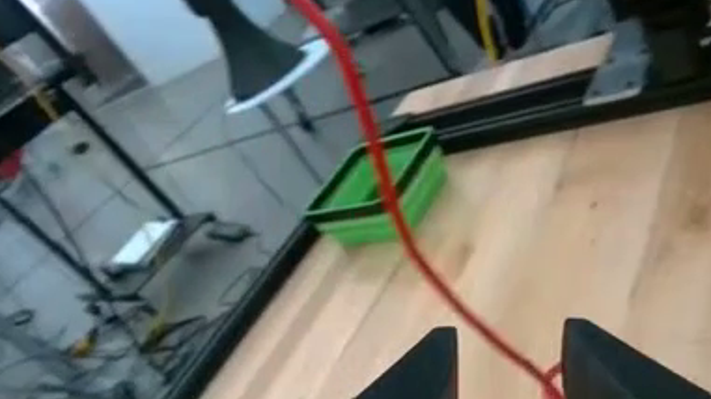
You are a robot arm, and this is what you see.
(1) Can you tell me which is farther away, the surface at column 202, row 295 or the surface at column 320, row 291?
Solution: surface at column 202, row 295
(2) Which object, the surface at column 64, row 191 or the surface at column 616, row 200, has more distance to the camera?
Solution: surface at column 64, row 191
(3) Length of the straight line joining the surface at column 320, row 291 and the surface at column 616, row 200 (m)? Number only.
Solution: 0.28
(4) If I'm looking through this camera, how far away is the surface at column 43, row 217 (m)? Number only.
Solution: 3.05
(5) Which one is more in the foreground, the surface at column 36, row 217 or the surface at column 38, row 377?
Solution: surface at column 38, row 377
